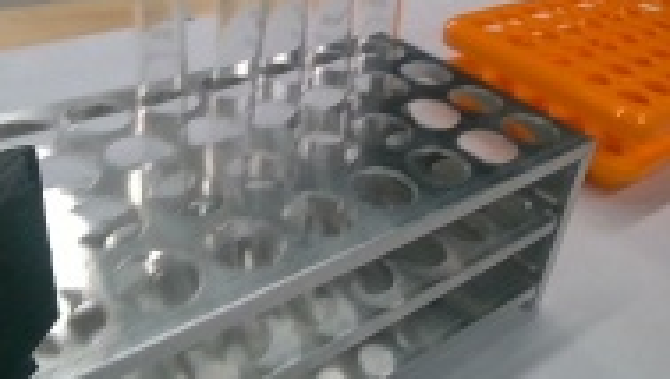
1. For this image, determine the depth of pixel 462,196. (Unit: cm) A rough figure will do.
22
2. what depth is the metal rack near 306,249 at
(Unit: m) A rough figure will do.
0.19
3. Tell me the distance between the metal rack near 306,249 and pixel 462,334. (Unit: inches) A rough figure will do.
4
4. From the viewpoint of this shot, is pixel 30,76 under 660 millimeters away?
yes
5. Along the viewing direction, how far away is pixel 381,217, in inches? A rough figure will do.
8
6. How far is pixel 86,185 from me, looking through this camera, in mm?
195
